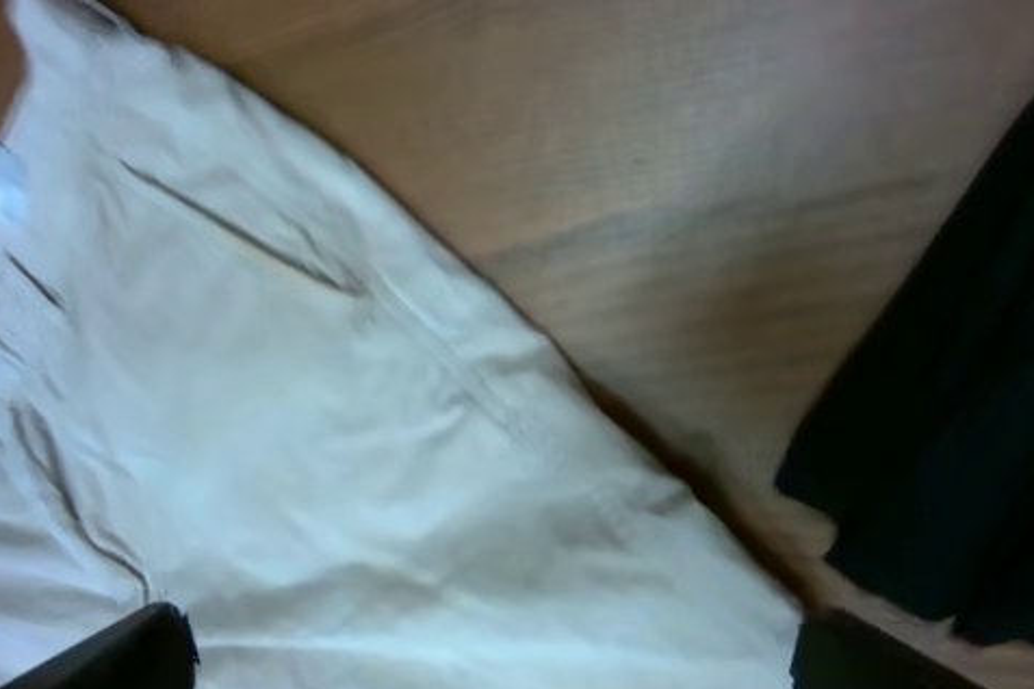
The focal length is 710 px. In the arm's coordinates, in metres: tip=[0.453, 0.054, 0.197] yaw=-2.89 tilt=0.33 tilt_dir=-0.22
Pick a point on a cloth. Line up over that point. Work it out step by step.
Cloth: at (191, 399)
Spot straight below the gripper: (644, 337)
Error right in the picture ≈ -0.234 m
Error up in the picture ≈ -0.050 m
Picture right, in the arm's axes = (cos(yaw), sin(yaw)) = (cos(-2.89), sin(-2.89)) = (-0.969, -0.249)
Picture up, in the arm's axes = (-sin(yaw), cos(yaw)) = (0.249, -0.969)
Move = error right * picture right + error up * picture up = -0.234 * (-0.969, -0.249) + (-0.050) * (0.249, -0.969) = (0.214, 0.107) m
New position = tip + move = (0.453, 0.054) + (0.214, 0.107) = (0.667, 0.161) m
Distance to move = sqrt(0.214^2 + 0.107^2) = 0.239 m
Lined up before moving (within 0.02 m)? 0.239 >= 0.02, so no
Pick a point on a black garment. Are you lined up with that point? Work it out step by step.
Black garment: at (991, 451)
Spot straight below the gripper: (644, 337)
Error right in the picture ≈ 0.119 m
Error up in the picture ≈ -0.026 m
Picture right, in the arm's axes = (cos(yaw), sin(yaw)) = (cos(-2.89), sin(-2.89)) = (-0.969, -0.249)
Picture up, in the arm's axes = (-sin(yaw), cos(yaw)) = (0.249, -0.969)
Move = error right * picture right + error up * picture up = 0.119 * (-0.969, -0.249) + (-0.026) * (0.249, -0.969) = (-0.122, -0.004) m
New position = tip + move = (0.453, 0.054) + (-0.122, -0.004) = (0.331, 0.050) m
Distance to move = sqrt((-0.122)^2 + (-0.004)^2) = 0.122 m
Lined up (within 0.02 m)? 0.122 >= 0.02, so no
